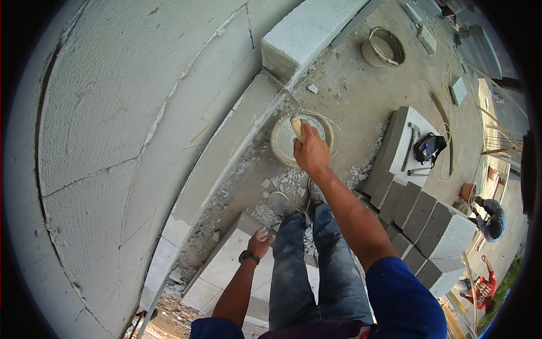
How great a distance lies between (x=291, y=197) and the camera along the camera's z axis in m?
1.039

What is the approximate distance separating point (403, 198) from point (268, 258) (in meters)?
0.854

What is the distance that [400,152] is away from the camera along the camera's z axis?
0.770 m

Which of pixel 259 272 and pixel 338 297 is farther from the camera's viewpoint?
pixel 259 272

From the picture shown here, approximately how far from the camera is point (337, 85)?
2.829ft

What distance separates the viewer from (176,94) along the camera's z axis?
0.225 metres

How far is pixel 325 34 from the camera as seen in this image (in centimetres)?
26.4

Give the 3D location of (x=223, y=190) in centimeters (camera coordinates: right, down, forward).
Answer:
(-28.6, 10.3, 101.7)

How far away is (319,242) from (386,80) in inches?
42.33

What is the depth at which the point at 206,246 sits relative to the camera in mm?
1167

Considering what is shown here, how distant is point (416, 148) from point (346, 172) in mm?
486

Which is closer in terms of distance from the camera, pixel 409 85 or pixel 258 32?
pixel 258 32

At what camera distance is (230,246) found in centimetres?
91.4

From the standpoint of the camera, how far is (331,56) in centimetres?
79.3

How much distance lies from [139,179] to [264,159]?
0.749 metres

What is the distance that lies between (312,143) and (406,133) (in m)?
0.754

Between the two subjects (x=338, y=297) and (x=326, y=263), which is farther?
(x=326, y=263)

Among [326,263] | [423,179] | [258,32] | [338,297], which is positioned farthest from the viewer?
[423,179]

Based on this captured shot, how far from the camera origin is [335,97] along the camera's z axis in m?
0.875

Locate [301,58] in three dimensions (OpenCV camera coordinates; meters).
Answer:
(0.059, -0.223, 0.282)

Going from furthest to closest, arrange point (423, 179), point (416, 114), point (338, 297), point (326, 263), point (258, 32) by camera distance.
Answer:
point (423, 179)
point (416, 114)
point (326, 263)
point (338, 297)
point (258, 32)

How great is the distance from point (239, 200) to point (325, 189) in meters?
0.765

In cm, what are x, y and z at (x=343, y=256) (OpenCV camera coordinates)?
(27.4, 31.5, 56.2)
